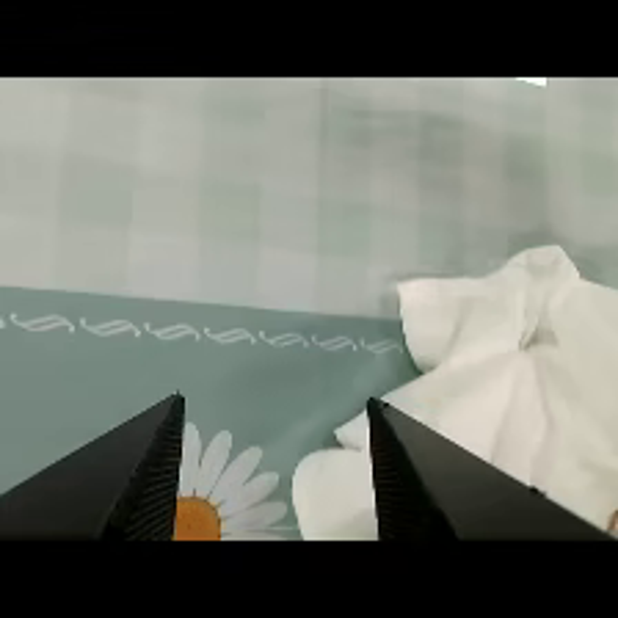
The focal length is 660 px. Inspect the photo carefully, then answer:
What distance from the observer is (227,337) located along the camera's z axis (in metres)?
0.39

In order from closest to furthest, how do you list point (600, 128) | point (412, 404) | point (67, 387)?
point (67, 387) < point (412, 404) < point (600, 128)

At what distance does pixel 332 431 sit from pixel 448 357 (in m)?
0.10

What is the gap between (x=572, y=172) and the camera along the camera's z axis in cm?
51.8

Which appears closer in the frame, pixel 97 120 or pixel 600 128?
pixel 97 120

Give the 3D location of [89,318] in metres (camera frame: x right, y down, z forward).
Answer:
(-0.106, -0.001, 0.355)

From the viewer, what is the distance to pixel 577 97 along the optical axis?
53.3cm

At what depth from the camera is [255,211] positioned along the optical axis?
40.4 cm

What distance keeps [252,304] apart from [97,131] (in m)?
0.13

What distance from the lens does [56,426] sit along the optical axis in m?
0.34

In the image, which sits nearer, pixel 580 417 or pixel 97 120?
pixel 97 120

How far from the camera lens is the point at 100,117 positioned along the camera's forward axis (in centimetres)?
37.3

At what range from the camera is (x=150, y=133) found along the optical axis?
1.259 ft

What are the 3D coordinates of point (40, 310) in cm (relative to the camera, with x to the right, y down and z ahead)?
(-12.9, -0.5, 34.6)

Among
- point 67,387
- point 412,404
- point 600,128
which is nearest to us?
point 67,387

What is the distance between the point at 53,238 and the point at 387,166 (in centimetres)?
22.2

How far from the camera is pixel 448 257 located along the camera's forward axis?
1.500ft

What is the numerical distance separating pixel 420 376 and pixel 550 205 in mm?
180

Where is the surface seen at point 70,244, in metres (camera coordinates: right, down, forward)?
(-0.117, -0.041, 0.357)

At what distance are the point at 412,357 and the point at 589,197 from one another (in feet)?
0.70

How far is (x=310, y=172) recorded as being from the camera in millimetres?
423

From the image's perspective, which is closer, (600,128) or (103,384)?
(103,384)

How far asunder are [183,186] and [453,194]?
0.20 meters
